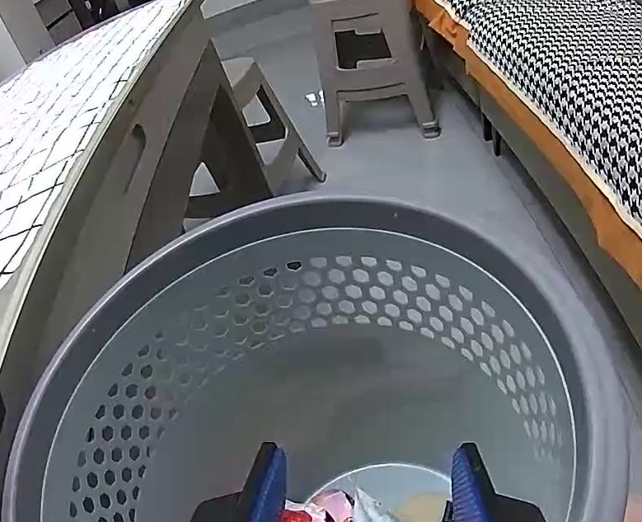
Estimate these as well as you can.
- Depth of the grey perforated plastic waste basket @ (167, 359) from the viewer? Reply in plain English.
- Roughly 286 mm.
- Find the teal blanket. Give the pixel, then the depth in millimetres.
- I can't answer that: there isn't a teal blanket in the photo.
